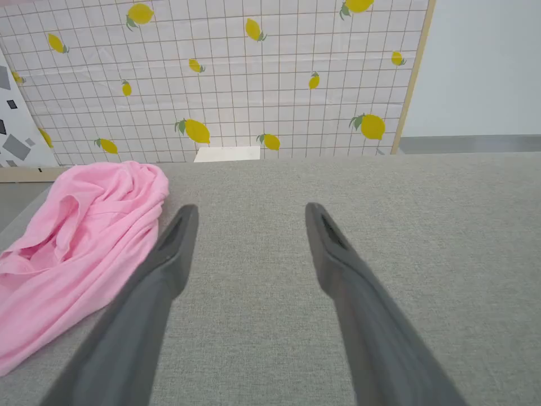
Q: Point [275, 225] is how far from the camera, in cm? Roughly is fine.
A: 31 cm
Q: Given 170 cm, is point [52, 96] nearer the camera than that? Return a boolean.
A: True
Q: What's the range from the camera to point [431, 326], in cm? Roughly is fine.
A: 23 cm
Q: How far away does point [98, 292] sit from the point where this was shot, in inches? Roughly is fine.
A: 9 in
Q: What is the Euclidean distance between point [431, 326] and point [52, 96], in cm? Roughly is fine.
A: 110 cm
